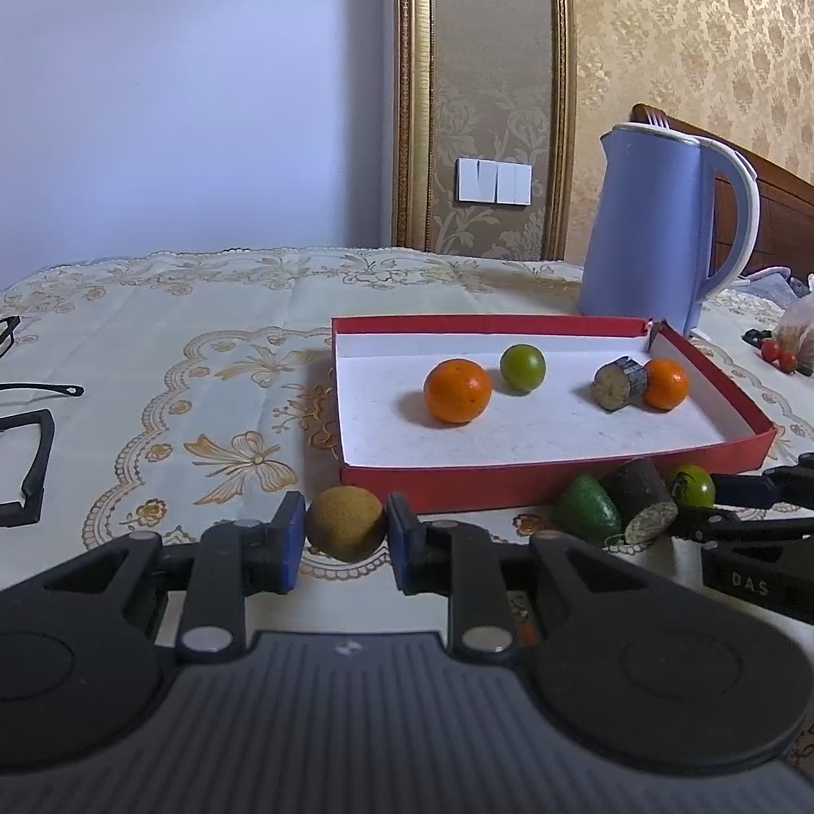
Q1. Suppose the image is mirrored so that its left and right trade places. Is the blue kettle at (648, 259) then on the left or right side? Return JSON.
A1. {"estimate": "left"}

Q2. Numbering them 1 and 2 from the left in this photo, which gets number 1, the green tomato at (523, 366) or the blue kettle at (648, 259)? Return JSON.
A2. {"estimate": "the green tomato"}

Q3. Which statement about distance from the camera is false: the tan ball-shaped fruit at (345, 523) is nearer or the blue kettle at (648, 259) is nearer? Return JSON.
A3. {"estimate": "the blue kettle is nearer"}

